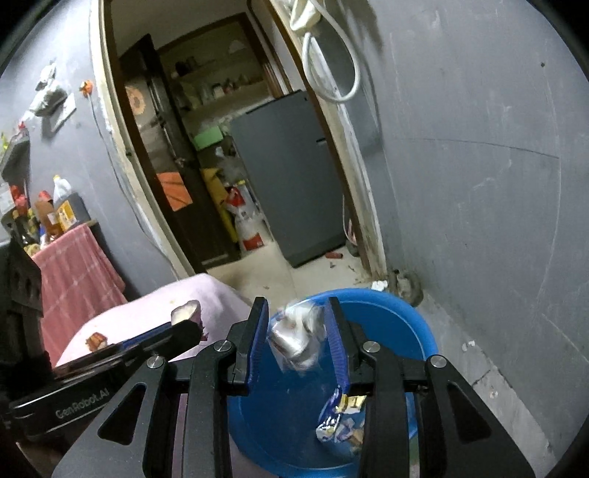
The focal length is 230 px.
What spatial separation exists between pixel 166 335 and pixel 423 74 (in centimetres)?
60.6

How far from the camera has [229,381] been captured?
0.063 m

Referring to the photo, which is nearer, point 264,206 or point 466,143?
point 466,143

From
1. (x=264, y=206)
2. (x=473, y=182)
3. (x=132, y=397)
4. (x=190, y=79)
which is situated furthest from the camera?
(x=190, y=79)

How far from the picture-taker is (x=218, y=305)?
1.107 feet

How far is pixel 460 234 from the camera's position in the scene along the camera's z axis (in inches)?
18.23

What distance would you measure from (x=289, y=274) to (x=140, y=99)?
162.4cm

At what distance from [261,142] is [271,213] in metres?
0.351

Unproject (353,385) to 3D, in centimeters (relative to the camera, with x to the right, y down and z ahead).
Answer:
(2.0, 4.7, 6.3)

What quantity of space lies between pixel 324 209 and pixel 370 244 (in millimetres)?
369

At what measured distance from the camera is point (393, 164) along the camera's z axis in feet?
2.181

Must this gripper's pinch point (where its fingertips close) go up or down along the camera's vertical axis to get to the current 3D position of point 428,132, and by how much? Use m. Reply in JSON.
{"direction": "up", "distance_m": 0.311}

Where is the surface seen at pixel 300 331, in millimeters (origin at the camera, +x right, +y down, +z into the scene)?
(5, 47, 117)

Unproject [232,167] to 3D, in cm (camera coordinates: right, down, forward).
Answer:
(-45.1, -57.8, 158.9)

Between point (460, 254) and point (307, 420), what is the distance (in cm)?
55.3

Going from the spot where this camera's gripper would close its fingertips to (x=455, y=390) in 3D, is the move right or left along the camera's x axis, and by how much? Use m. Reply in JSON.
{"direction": "right", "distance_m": 0.053}

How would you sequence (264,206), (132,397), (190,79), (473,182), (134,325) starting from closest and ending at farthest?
(132,397) → (134,325) → (473,182) → (264,206) → (190,79)

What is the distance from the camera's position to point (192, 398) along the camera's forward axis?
0.165 feet

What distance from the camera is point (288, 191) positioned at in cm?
107.7

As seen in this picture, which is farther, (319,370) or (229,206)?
(229,206)

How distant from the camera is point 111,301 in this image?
0.569 meters

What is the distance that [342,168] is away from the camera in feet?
2.505

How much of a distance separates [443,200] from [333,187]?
0.671 metres

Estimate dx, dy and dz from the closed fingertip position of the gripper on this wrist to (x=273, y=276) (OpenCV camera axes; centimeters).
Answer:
(-11.1, 14.6, 117.6)

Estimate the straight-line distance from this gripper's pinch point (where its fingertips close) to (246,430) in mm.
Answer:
220

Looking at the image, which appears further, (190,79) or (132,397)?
(190,79)

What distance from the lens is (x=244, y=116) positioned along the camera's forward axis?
900 mm
